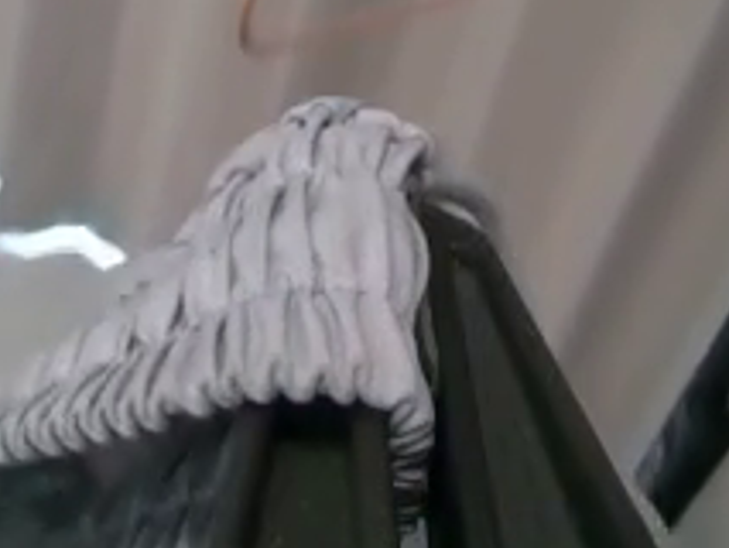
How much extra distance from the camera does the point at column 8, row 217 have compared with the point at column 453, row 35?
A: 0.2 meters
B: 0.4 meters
B

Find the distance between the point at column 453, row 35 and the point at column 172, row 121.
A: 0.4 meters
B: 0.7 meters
A

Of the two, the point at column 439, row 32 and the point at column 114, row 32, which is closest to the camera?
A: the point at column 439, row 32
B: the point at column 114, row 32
A

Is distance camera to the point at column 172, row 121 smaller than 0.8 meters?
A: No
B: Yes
A

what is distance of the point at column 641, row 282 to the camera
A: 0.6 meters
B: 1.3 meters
B

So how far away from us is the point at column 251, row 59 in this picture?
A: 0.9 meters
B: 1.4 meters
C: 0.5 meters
B

